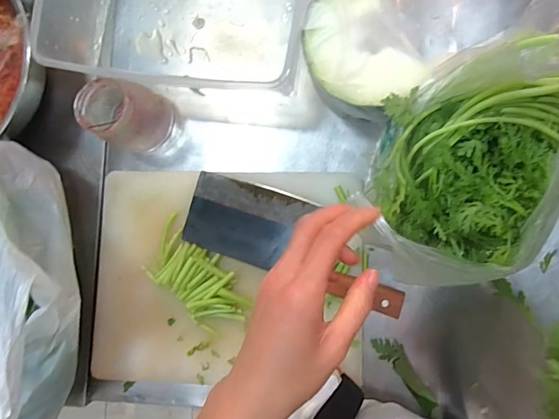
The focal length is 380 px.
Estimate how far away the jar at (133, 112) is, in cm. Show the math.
Edge pixels: (75, 98), (181, 134)
Physical size: about 14.5 cm
Apparent size = sqrt((181 - 75)^2 + (134 - 98)^2) = 112 px
Distance from the camera = focal length * physical size / apparent size = 380 * 14.5 / 112 = 49.2 cm
